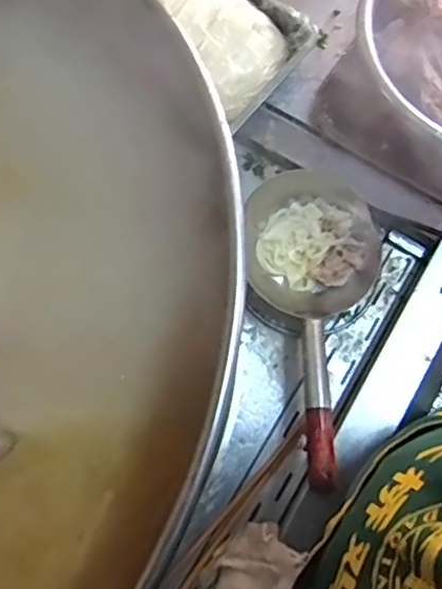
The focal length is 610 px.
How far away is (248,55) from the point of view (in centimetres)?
85.7

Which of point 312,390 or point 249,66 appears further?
point 249,66

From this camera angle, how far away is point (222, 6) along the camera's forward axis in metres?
0.858

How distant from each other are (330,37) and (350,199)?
0.285 meters

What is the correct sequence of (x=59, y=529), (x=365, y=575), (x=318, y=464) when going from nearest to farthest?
(x=365, y=575) < (x=59, y=529) < (x=318, y=464)

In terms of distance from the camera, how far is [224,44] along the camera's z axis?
2.799 ft

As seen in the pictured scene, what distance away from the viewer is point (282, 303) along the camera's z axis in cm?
86.4

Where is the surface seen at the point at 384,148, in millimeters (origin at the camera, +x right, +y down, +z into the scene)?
(228, -205, 824)

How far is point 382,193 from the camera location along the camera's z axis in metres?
0.876

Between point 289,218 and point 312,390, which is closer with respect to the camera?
point 312,390

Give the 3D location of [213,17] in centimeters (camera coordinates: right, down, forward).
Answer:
(-1.1, -41.1, 85.3)

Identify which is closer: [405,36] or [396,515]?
[396,515]

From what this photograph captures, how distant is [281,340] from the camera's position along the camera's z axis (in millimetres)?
869

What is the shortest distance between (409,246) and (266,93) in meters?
0.311

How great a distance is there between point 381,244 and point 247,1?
0.418 metres

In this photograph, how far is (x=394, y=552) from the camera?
394 millimetres

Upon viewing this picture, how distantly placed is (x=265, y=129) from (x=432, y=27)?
272 millimetres

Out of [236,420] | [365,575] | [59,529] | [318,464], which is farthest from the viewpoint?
[236,420]

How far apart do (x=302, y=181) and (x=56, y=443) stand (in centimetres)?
48.2

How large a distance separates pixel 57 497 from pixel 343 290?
45.0cm

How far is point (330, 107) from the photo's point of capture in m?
0.841

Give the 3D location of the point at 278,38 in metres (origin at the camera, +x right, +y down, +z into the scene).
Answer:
(0.088, -0.389, 0.877)

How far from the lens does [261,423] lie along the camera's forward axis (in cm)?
84.7
